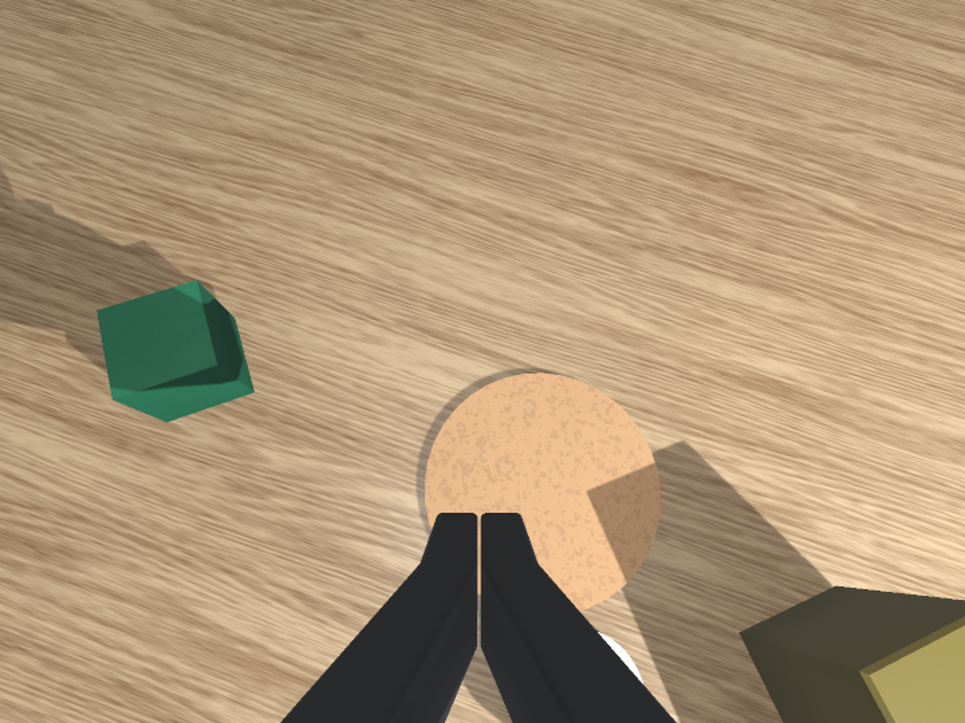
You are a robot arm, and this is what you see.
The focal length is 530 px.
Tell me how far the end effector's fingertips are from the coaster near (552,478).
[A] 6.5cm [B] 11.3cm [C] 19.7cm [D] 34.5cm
B
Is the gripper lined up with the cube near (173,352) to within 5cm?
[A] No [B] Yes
A
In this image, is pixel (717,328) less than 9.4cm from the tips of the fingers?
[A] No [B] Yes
A
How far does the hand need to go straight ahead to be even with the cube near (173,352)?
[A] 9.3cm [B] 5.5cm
A
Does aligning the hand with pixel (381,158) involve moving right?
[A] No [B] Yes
A
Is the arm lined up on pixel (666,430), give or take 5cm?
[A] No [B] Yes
A
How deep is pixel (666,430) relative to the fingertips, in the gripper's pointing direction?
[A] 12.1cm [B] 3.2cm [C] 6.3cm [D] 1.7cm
A
